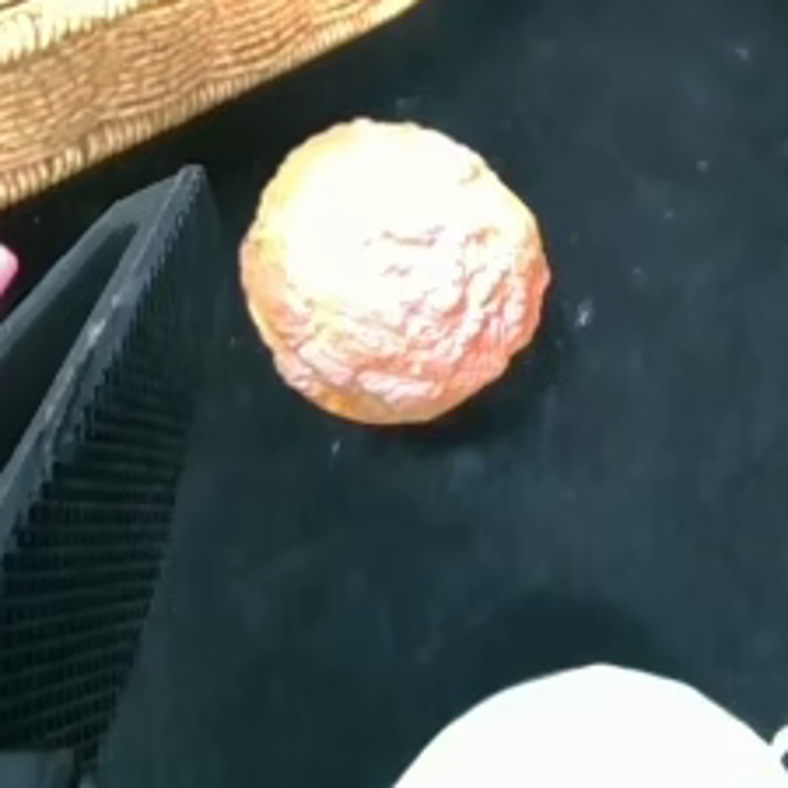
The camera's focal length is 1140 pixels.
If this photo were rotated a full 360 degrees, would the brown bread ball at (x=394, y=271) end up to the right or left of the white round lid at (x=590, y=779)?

left

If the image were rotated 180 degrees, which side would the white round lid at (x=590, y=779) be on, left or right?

left

